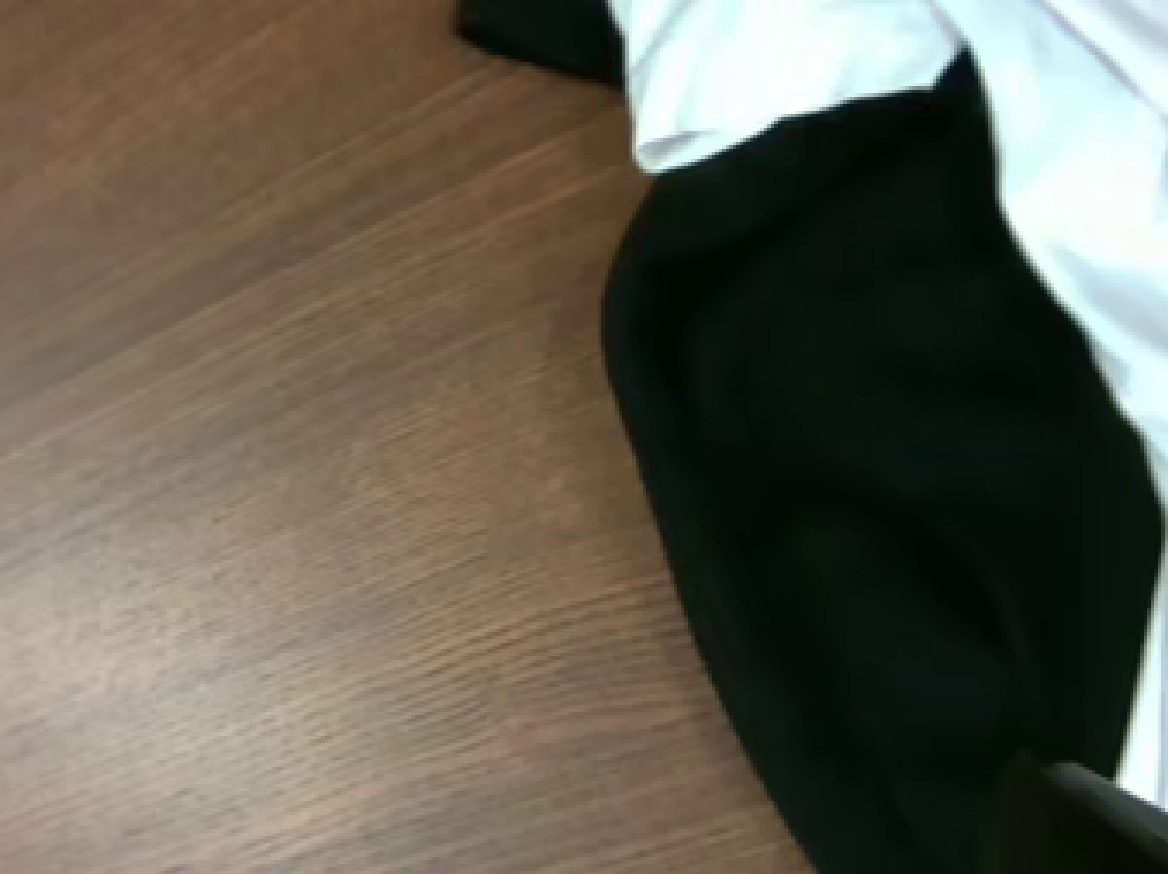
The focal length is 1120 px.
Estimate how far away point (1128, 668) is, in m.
0.220
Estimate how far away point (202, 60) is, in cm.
33.0
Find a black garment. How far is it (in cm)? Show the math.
Pixel: (882, 437)
Edges: (705, 655), (1142, 463)
Apparent size = √((1142 - 705)² + (655 - 463)²) = 477 px
Actual size ≈ 9.8 cm
Depth = focal length × actual size / apparent size = 1120 × 9.8 / 477 = 23.0 cm
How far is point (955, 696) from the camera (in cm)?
23.5
